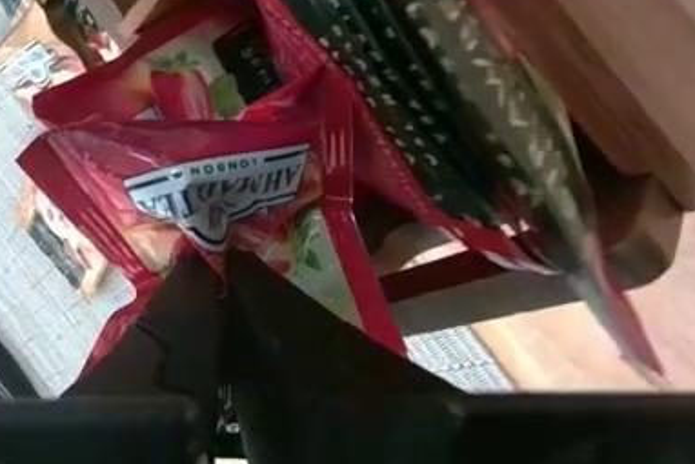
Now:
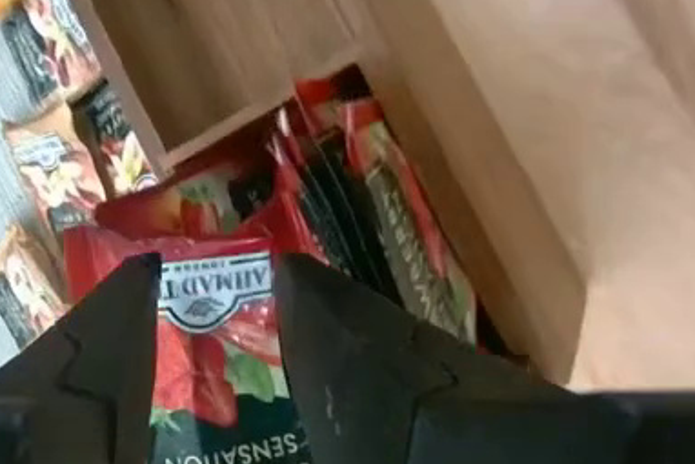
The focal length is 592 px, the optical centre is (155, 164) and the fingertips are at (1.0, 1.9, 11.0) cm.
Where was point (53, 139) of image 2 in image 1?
[36, 48]
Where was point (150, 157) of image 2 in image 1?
[110, 30]
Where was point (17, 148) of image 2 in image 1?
[4, 70]
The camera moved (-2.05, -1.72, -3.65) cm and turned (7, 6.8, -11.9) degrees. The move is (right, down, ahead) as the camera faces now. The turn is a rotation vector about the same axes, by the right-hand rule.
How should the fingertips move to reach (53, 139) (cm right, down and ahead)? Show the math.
In image 1: (36, 48)
Lens distortion: small
Without the rotation = (36, 48) rotated by (-7, -6.8, 11.9) degrees = (-16, 90)
Disparity in x = -16 - 53 = -69 px
Pixels from centre = -16 - 155 = -171 px
Depth = (focal length × move right - pixels from centre × move ahead) / disparity = (592 × (-2.05) - (-171) × (-3.65)) / (-69) = (-1213.6 - 624.15) / (-69) = -1837.75 / (-69) = 26.6 cm
Right of the camera = (x - centre x) × depth / focal length = (53 - 155) × 26.6 / 592 = -4.6 cm
Down from the camera = (y - centre y) × depth / focal length = (139 - 164) × 26.6 / 592 = -1.1 cm
Offset = (right, down, depth) - fingertips = (-4.6, -1.1, 26.6) - (1.0, 1.9, 11.0) = (-5.6, -3.0, 15.6) cm
Between the fingers? no
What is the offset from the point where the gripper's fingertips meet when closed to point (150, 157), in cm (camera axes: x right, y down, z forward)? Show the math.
In image 1: (110, 30)
Lens distortion: small
Without the rotation = (110, 30) rotated by (-7, -6.8, 11.9) degrees = (62, 89)
Disparity in x = 62 - 150 = -88 px
Pixels from centre = 62 - 155 = -93 px
Depth = (focal length × move right - pixels from centre × move ahead) / disparity = (592 × (-2.05) - (-93) × (-3.65)) / (-88) = (-1213.6 - 339.45) / (-88) = -1553.05 / (-88) = 17.6 cm
Right of the camera = (x - centre x) × depth / focal length = (150 - 155) × 17.6 / 592 = -0.1 cm
Down from the camera = (y - centre y) × depth / focal length = (157 - 164) × 17.6 / 592 = -0.2 cm
Offset = (right, down, depth) - fingertips = (-0.1, -0.2, 17.6) - (1.0, 1.9, 11.0) = (-1.1, -2.1, 6.6) cm
Between the fingers? no
